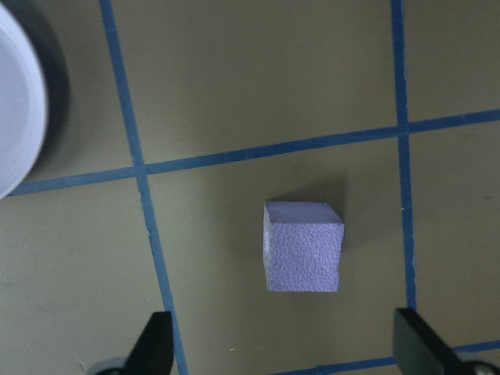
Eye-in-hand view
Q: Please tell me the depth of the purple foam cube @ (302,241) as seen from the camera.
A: About 11.0 inches.
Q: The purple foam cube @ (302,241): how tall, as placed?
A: About 2.6 inches.
